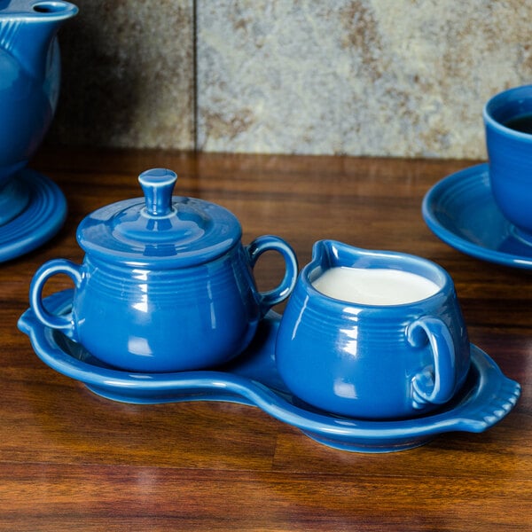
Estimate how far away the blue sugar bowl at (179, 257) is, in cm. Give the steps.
Endpoints: (78, 225), (254, 338)
True span: about 9.8 cm
Span in the image = sqrt((254 - 78)^2 + (338 - 225)^2) = 209 px
Focal length: about 1900 px
Depth = focal length * true span / span in the image = 1900 * 9.8 / 209 = 89.1 cm
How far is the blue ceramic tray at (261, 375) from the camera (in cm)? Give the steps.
Endpoints: (18, 318), (517, 404)
True span: about 23.6 cm
Span in the image = sqrt((517 - 18)^2 + (404 - 318)^2) = 506 px
Depth = focal length * true span / span in the image = 1900 * 23.6 / 506 = 88.6 cm
